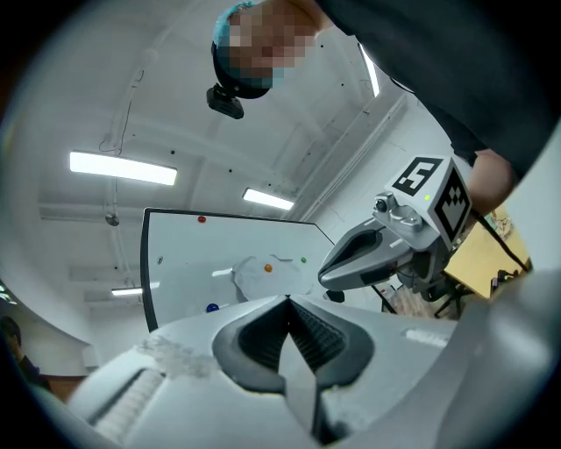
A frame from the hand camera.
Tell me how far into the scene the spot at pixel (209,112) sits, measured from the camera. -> It's about 1.55 metres away.
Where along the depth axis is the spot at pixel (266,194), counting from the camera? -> It's about 2.32 metres away.
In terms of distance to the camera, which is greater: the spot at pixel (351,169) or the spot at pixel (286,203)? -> Probably the spot at pixel (351,169).
